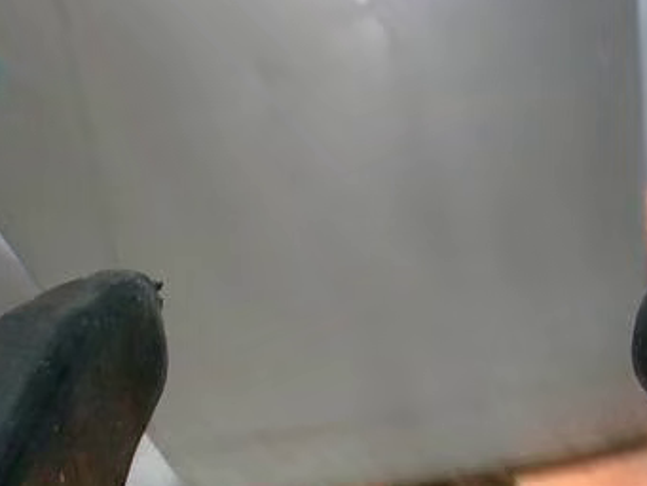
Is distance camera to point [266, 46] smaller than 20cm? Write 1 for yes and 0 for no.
0
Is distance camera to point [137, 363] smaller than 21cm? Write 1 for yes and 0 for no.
1
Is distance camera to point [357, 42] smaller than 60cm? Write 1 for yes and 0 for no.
1
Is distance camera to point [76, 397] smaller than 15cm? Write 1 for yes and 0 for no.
1
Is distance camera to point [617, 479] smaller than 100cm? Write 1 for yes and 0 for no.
1
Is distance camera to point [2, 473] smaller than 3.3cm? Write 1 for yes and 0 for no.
0
